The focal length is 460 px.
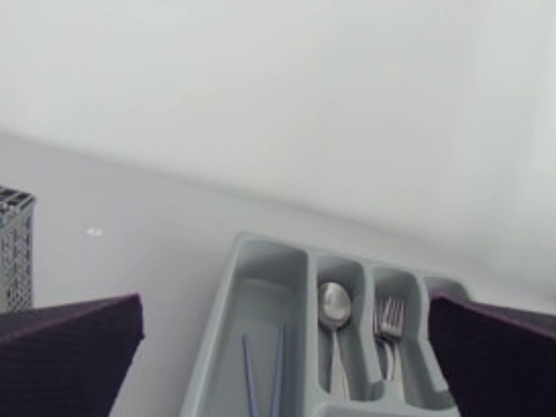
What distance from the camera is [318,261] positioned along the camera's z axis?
52.3cm

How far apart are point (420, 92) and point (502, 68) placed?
159 mm

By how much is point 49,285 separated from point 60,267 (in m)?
0.04

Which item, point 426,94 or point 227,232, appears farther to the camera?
point 426,94

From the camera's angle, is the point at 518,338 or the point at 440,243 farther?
the point at 440,243

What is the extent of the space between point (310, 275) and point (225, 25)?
1.549ft

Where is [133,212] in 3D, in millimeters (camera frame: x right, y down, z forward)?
(-209, 7, 647)

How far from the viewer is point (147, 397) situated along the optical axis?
1.109ft

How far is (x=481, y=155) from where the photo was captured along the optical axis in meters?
0.78

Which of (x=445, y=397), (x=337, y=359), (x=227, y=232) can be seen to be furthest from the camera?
(x=227, y=232)

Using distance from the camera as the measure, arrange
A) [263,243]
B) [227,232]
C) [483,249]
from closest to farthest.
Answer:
[263,243], [227,232], [483,249]

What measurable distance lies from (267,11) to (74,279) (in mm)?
520

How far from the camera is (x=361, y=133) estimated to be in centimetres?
77.8

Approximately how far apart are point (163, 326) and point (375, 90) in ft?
1.73

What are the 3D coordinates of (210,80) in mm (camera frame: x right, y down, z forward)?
(-116, -218, 765)

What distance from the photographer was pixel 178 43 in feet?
2.45

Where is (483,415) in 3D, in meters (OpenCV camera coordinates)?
(0.040, 0.041, 0.077)

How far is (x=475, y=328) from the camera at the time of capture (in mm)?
83

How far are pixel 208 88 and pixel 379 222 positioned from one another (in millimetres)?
388

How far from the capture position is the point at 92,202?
25.30 inches

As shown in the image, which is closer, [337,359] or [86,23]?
[337,359]

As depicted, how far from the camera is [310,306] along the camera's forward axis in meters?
0.42

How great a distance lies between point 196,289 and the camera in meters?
0.50
